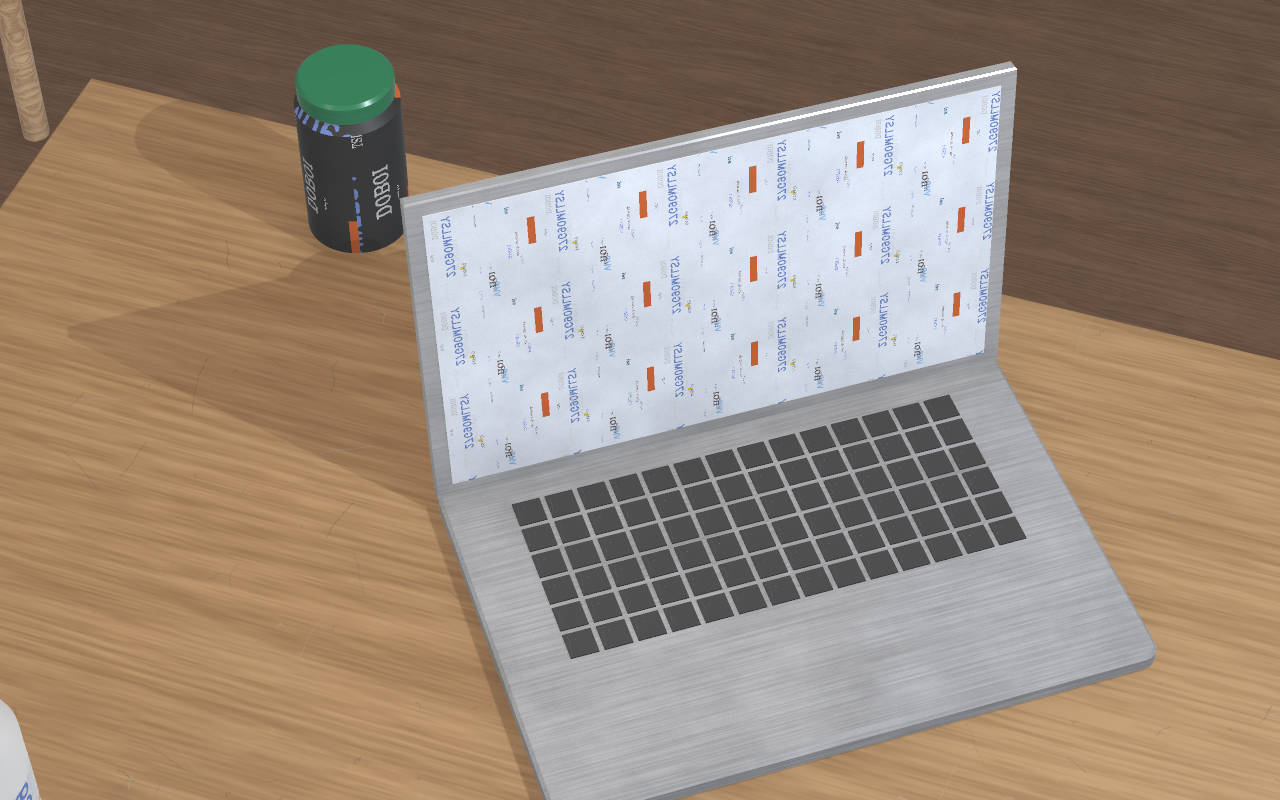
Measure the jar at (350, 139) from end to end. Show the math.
Physical size ≈ 12.9 cm
Edges: (341, 45), (362, 252)
Size in pixels = √((362 − 341)² + (252 − 45)²) = 208 px
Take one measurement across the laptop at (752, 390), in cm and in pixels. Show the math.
Physical size ≈ 33.1 cm
Edges: (690, 133), (840, 753)
Size in pixels = √((840 − 690)² + (753 − 133)²) = 638 px
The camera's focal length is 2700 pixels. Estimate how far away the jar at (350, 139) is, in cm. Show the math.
Distance from the camera = focal length × physical size / size in pixels = 2700 × 12.9 / 208 = 167.5 cm
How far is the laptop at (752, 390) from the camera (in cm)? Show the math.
Distance from the camera = focal length × physical size / size in pixels = 2700 × 33.1 / 638 = 140.1 cm
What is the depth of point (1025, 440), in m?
1.54
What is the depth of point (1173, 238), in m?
2.75
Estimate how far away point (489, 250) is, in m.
1.41
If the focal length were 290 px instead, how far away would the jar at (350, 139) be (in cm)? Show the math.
Distance from the camera = focal length × physical size / size in pixels = 290 × 12.9 / 208 = 18.0 cm
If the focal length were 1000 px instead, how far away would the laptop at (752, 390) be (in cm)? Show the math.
Distance from the camera = focal length × physical size / size in pixels = 1000 × 33.1 / 638 = 51.9 cm
